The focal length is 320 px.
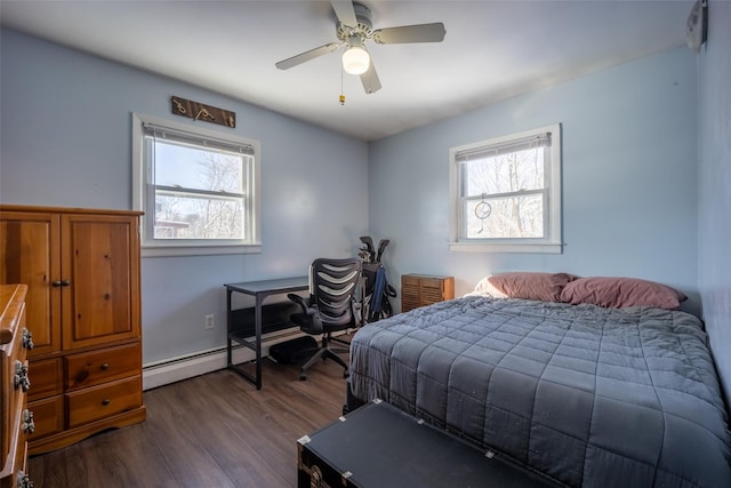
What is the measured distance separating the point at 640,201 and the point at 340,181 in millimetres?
3012

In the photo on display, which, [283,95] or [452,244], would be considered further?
[452,244]

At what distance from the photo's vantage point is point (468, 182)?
3545 millimetres

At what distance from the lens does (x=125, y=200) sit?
247cm

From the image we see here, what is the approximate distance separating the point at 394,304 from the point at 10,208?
3.49 meters

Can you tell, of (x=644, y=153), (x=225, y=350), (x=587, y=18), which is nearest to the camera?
(x=587, y=18)

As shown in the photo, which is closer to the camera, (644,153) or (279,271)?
(644,153)

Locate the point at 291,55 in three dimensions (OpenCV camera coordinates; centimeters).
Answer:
(-55, -141, 236)

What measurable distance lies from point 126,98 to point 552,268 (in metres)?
3.85

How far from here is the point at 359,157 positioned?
438cm

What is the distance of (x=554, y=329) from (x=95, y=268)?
2.74 meters

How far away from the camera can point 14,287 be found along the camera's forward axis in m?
1.29

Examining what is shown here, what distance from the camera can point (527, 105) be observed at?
3.02 metres

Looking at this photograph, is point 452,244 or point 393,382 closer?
point 393,382

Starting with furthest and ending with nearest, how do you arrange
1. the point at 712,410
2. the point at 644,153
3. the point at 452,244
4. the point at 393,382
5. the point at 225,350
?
the point at 452,244
the point at 225,350
the point at 644,153
the point at 393,382
the point at 712,410

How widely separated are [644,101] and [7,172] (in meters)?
4.52

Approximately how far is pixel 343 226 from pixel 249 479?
9.68 ft

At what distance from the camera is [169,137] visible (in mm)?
2705

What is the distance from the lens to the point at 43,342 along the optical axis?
1735 mm

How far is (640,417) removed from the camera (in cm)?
95

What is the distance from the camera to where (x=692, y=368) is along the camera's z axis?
1.25 meters

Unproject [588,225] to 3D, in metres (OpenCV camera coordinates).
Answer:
(1.91, -0.16, 2.70)

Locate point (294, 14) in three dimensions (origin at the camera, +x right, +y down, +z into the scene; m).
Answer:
(-0.44, -1.41, 1.93)
